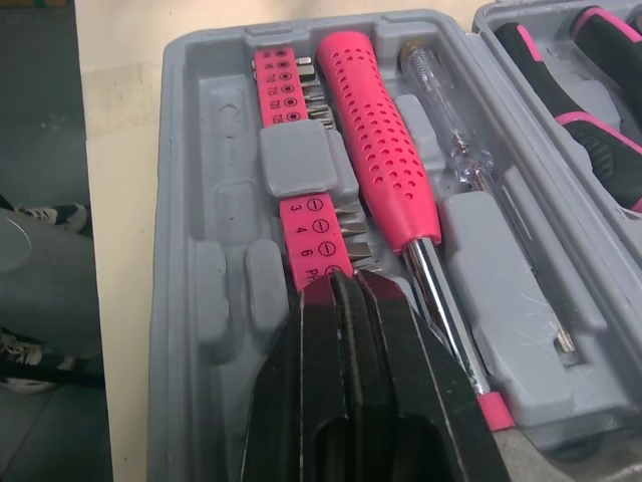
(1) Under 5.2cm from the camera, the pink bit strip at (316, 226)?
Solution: No.
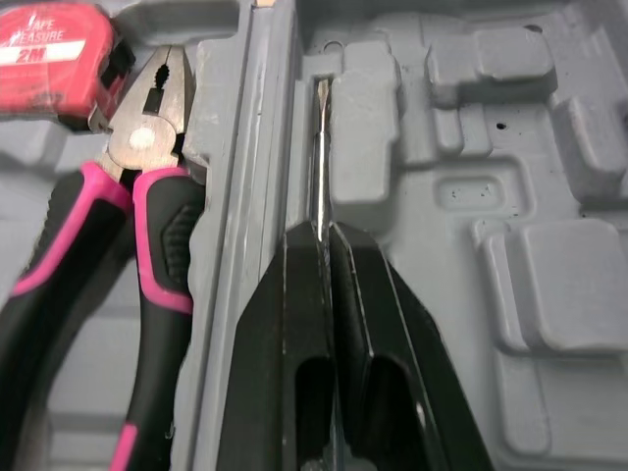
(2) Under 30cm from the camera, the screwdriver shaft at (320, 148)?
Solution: Yes.
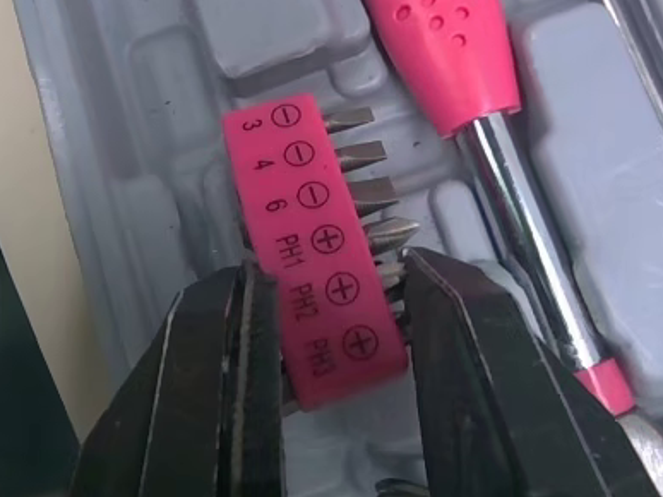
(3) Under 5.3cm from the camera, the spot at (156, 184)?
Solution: No.
